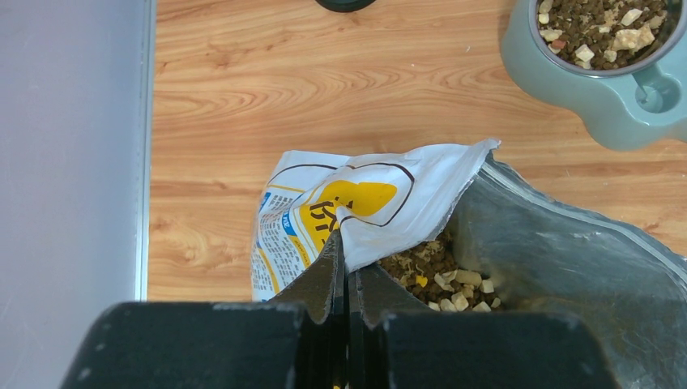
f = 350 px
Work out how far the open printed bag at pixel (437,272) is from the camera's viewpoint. 29.3 centimetres
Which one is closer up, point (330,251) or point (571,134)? point (330,251)
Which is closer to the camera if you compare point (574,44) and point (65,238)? point (574,44)
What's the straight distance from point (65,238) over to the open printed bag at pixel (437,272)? 44.6 centimetres
